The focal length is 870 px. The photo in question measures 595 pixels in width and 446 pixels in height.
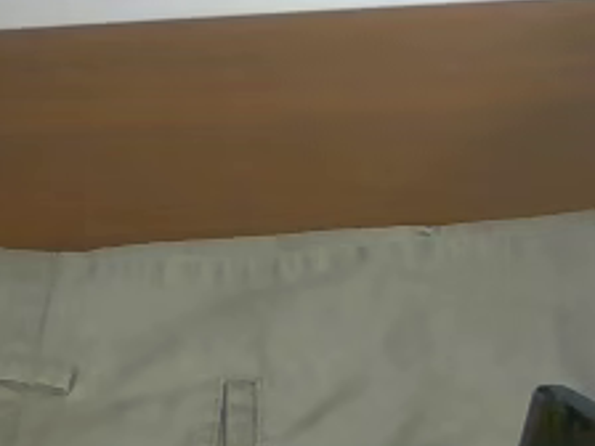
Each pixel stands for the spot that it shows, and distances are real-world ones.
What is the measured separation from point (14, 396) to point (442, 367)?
163 millimetres

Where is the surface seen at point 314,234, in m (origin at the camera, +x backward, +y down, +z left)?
(-0.414, 0.005, -0.006)

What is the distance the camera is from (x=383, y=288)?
0.387 metres

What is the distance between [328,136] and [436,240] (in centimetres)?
10.1

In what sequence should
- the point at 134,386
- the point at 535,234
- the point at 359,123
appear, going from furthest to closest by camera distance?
the point at 359,123 → the point at 535,234 → the point at 134,386

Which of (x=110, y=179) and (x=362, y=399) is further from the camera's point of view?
(x=110, y=179)

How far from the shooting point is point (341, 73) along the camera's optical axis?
0.551 m

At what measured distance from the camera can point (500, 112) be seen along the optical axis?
51.4 centimetres

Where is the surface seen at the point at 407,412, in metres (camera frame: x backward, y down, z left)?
(-0.332, 0.067, -0.037)

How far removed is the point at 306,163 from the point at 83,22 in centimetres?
24.1

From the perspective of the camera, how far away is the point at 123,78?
0.540 meters

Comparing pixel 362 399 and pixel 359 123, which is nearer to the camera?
pixel 362 399

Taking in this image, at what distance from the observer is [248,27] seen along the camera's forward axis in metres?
0.602

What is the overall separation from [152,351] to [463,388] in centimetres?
11.7

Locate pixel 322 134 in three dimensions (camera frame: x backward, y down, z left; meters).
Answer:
(-0.489, -0.050, -0.012)

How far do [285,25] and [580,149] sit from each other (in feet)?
0.717

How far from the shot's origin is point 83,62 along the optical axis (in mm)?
557

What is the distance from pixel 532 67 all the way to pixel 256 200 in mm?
222

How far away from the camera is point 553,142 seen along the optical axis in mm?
488

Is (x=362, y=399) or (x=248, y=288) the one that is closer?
(x=362, y=399)

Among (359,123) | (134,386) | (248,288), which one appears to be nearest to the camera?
(134,386)

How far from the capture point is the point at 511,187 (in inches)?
17.86

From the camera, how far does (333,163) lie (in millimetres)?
467
